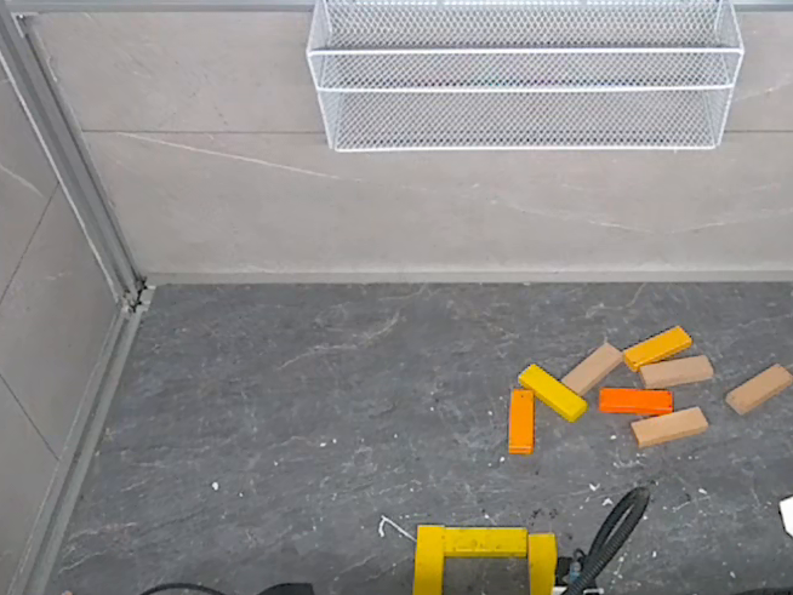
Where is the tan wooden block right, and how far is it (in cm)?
(748, 394), 109.9 cm
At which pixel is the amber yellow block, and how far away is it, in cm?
(674, 339), 115.4 cm
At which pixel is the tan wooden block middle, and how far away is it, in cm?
(696, 368), 112.8 cm
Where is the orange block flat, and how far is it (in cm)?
(609, 400), 109.7 cm
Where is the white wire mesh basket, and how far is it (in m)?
(389, 81), 0.898 m
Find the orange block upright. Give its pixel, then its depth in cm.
(521, 402), 108.4 cm
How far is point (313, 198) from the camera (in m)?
1.163
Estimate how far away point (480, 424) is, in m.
1.085
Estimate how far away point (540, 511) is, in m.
1.005
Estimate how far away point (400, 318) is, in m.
1.192
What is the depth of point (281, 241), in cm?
122.5
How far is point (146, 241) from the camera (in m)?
1.223
